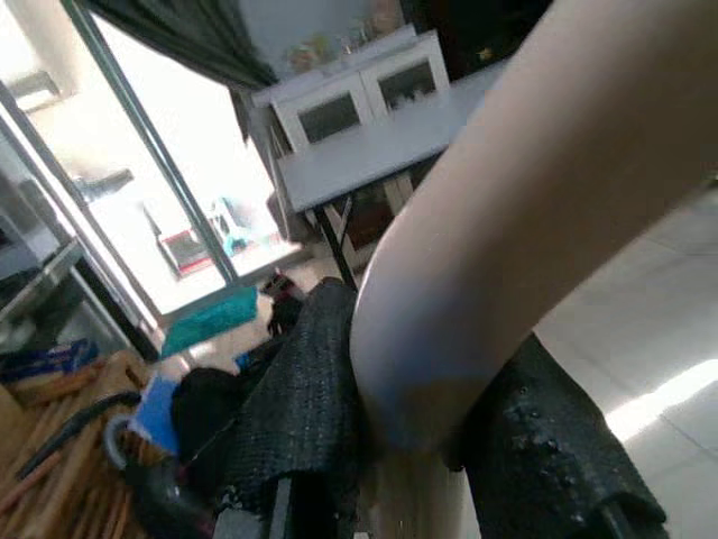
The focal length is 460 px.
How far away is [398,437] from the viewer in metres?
0.067

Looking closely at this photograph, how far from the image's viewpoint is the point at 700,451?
3.119 feet

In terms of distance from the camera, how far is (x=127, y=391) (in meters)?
1.169

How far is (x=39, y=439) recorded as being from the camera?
107.5 centimetres

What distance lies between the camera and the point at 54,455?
0.982m

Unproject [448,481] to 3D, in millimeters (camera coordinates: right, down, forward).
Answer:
(15, 37, 77)

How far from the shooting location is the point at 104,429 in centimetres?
107.3

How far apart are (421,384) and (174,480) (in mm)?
1200

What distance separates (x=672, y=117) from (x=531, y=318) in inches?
1.20

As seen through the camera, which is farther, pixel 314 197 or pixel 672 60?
pixel 314 197

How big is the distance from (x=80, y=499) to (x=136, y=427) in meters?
0.173

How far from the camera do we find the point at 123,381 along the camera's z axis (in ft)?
4.098

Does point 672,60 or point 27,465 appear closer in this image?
point 672,60

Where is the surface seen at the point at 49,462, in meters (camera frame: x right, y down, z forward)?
(-0.661, 0.419, 0.968)

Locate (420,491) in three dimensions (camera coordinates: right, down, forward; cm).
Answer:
(1.0, 3.8, 7.7)

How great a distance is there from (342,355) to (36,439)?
1.334 metres

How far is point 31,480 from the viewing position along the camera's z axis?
941 millimetres

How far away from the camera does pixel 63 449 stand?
99.7 centimetres

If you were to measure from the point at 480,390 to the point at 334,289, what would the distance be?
0.028 metres

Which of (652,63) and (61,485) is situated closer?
(652,63)

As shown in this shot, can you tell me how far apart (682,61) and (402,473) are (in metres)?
0.068
